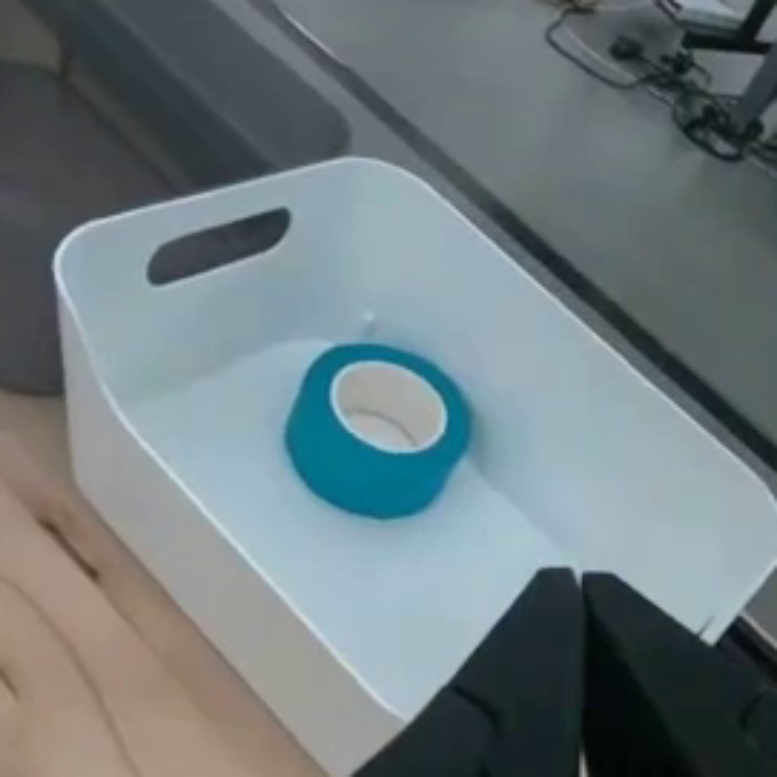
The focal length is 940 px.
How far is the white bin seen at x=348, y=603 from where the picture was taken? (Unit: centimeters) 30.3
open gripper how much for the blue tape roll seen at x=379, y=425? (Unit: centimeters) 6.0
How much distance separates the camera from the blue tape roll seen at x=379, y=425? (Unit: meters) 0.332
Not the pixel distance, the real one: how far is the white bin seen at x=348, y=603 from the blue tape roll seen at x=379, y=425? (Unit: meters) 0.066
